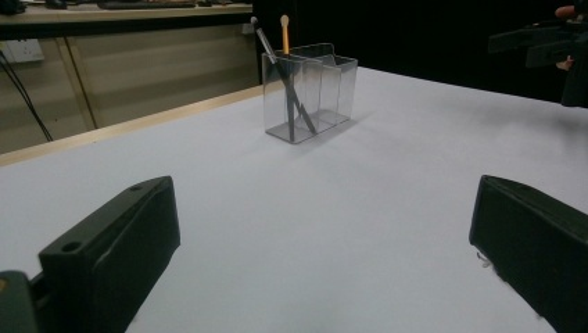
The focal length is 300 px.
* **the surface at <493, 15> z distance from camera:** 99 centimetres
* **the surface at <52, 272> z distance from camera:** 5 centimetres
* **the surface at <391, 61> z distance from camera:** 130 centimetres
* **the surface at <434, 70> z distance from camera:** 118 centimetres
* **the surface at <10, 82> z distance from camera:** 108 centimetres
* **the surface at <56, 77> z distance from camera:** 118 centimetres
